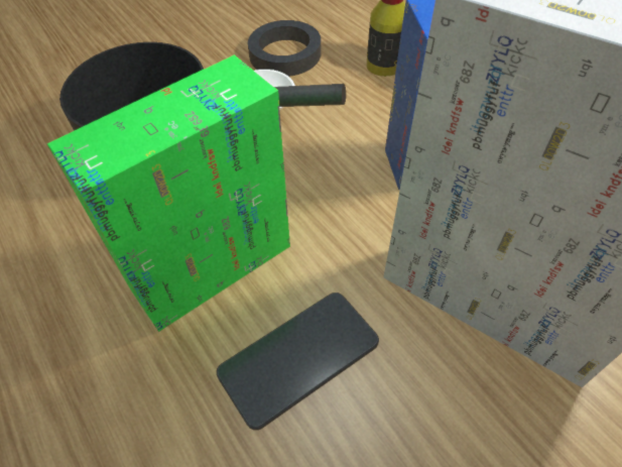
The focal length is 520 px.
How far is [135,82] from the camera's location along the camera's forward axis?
2.250 ft

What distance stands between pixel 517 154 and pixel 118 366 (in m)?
0.394

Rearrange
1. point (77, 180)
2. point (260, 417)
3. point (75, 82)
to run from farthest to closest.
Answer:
point (75, 82)
point (260, 417)
point (77, 180)

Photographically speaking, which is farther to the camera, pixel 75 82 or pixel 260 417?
pixel 75 82

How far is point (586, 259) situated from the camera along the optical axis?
1.212 feet

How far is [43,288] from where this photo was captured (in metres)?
0.541

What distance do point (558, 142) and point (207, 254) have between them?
0.303 metres

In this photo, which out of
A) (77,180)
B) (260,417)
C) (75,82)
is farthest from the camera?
(75,82)

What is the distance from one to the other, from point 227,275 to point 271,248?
0.056m

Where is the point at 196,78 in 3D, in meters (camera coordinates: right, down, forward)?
(-0.093, -0.125, 0.412)

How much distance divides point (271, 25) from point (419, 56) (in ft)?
1.254

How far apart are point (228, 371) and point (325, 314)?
109 mm

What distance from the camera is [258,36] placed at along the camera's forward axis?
0.774 m

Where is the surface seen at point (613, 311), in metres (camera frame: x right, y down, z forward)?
(0.221, 0.057, 0.387)

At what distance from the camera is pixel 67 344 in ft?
1.646

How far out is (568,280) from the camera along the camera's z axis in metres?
0.393

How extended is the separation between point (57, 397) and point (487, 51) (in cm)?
45.7

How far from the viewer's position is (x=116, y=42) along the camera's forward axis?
2.676 ft

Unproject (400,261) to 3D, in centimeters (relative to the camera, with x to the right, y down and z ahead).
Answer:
(8.7, 2.8, 50.5)

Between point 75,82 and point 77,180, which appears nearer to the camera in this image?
point 77,180

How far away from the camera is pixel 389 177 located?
2.070ft

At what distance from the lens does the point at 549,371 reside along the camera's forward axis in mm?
483
